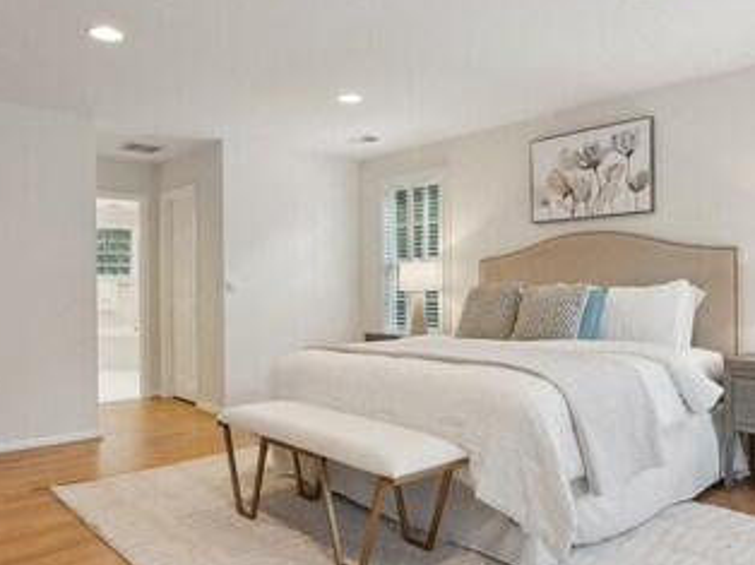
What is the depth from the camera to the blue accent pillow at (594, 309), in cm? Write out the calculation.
Edges: (596, 286), (588, 339)
Physical span across the line of sight ~ 33.2 cm
Apparent span = sqrt((596 - 588)**2 + (339 - 286)**2) = 54 px
Focal length ~ 640 px
Distance = focal length * physical span / apparent span = 640 * 33.2 / 54 = 393.5 cm
